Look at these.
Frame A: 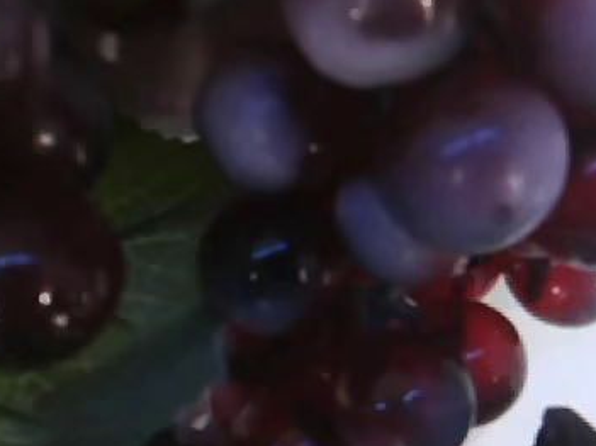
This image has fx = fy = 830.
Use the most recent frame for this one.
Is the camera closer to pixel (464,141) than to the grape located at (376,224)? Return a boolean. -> True
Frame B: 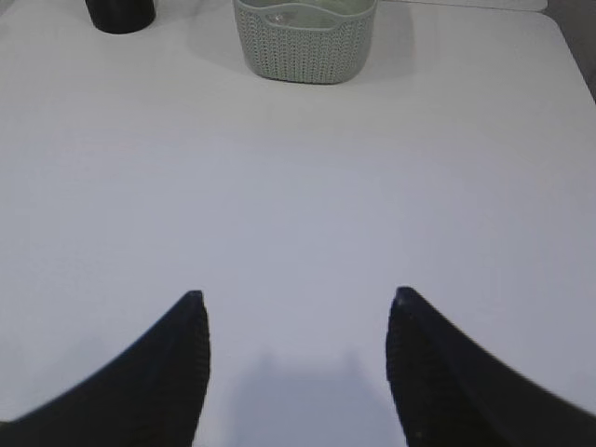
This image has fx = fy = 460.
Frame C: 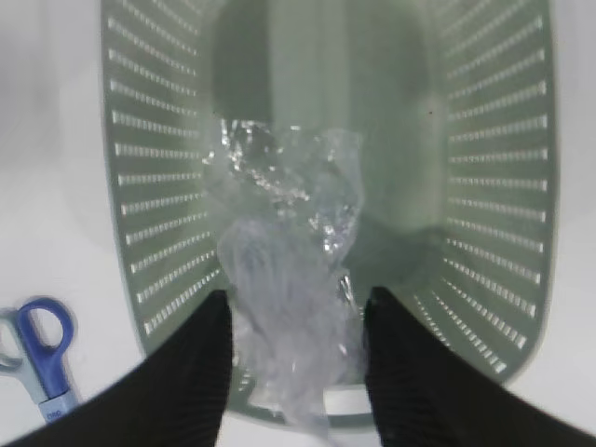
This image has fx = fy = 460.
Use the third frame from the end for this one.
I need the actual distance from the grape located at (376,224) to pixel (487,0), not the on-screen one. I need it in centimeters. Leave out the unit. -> 3.1
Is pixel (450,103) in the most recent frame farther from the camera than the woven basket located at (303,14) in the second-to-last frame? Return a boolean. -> False
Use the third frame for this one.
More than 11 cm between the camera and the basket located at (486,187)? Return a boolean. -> True
